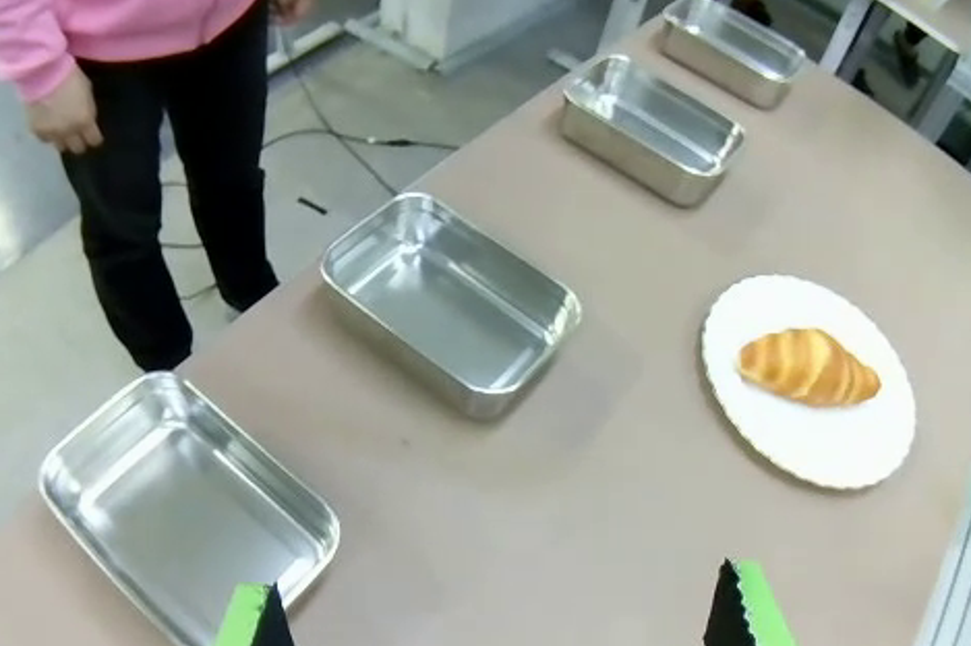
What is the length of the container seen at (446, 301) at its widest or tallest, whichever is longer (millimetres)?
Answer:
188mm.
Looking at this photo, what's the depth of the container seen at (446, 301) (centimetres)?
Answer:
62.0cm.
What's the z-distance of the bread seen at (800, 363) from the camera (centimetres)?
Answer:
58.6cm.
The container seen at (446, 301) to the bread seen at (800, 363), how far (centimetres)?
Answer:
30.5cm.
